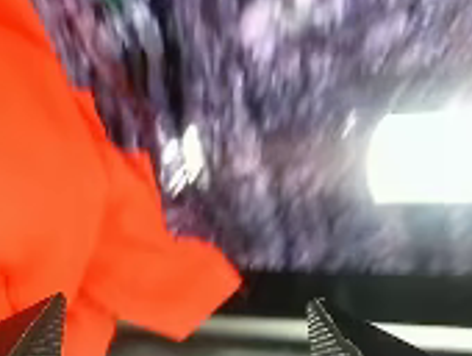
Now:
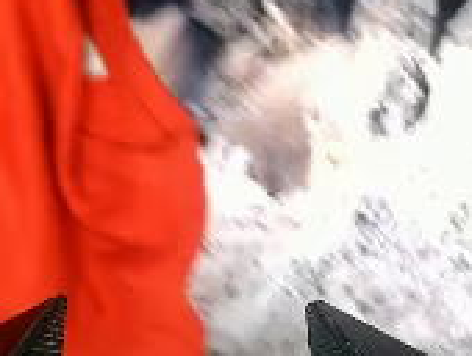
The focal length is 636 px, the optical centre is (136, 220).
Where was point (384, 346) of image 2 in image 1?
on the gripper
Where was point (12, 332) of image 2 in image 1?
on the gripper
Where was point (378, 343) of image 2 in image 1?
on the gripper
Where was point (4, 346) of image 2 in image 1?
on the gripper
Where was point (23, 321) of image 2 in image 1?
on the gripper
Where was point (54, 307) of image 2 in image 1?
on the gripper
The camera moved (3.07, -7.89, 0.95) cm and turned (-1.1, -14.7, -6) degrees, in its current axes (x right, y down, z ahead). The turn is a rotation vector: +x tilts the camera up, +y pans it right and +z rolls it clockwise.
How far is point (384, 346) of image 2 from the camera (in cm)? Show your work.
Same point in image 1: it moves with the camera, so can't triangulate
Depth ≈ 13.1 cm
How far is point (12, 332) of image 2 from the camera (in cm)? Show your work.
Same point in image 1: it moves with the camera, so can't triangulate
Depth ≈ 13.8 cm
